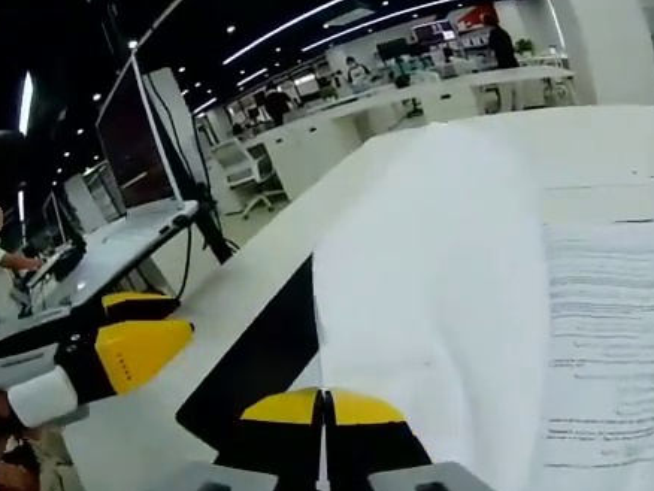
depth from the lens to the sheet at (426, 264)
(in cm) 32.2 cm
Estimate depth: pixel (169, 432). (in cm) 23.3 cm
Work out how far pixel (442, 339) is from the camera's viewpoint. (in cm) 22.5 cm
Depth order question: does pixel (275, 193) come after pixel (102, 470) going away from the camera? Yes
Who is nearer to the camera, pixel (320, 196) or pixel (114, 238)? Pixel (114, 238)
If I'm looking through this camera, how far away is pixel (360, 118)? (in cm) 292.0 cm
